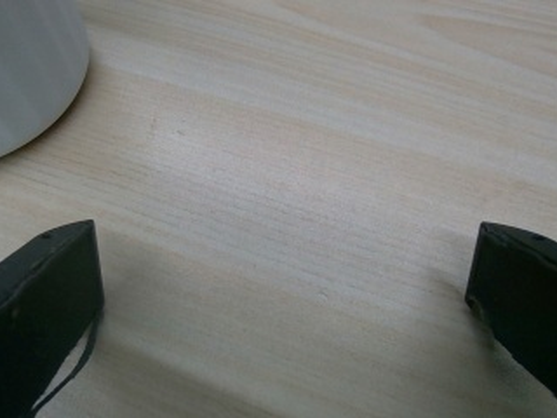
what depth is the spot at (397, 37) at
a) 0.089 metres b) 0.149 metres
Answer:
b
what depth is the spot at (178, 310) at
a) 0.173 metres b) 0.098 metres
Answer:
b
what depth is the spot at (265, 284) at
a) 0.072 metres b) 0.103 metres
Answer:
b
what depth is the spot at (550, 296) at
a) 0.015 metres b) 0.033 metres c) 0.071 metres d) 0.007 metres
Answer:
c
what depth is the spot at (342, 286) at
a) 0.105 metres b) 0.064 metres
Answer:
a
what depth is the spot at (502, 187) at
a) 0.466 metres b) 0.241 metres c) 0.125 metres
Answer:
c
